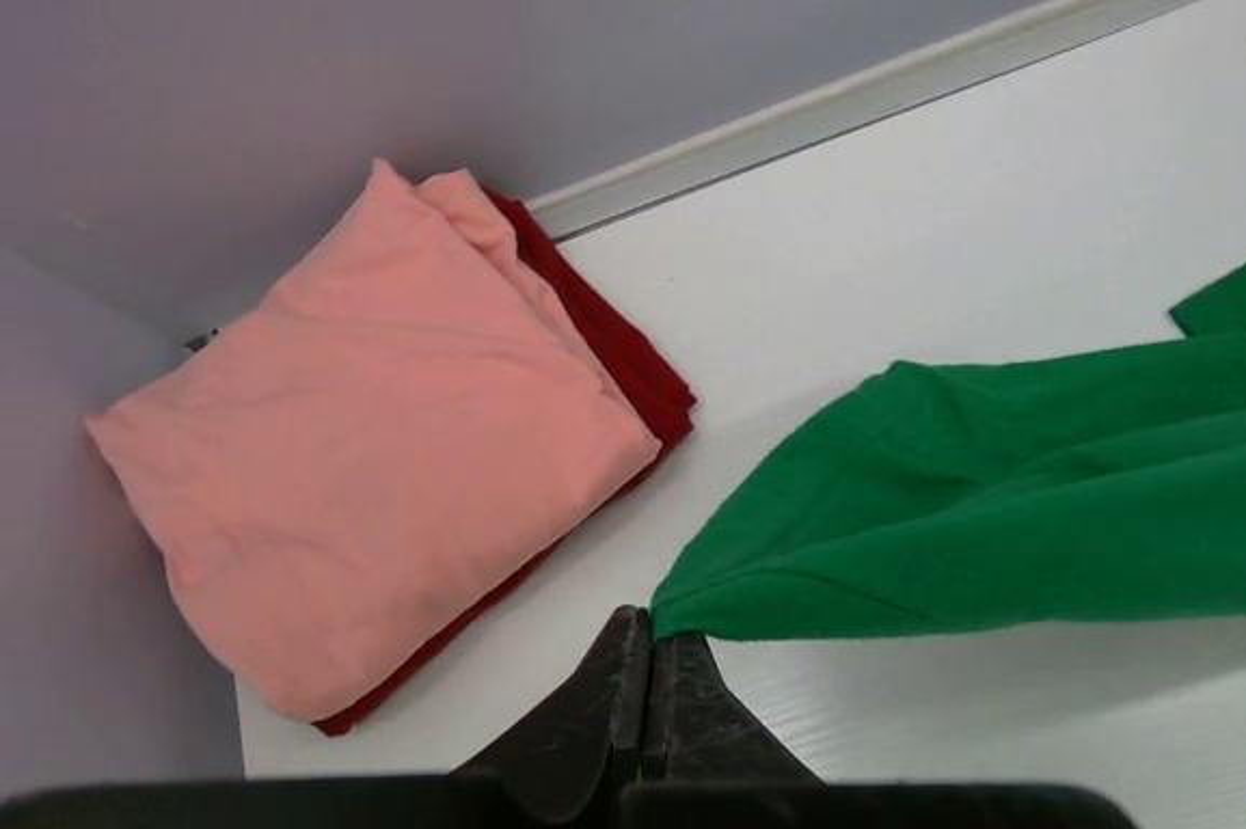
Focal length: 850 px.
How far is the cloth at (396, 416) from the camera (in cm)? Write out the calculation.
True span ≈ 22.3 cm
Edges: (181, 609), (526, 301)
Span in the image = √((526 − 181)² + (609 − 301)²) = 462 px
Distance = focal length × true span / span in the image = 850 × 22.3 / 462 = 41.0 cm
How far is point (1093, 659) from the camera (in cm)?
37.6
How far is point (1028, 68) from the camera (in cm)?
46.2
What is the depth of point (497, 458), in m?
0.401
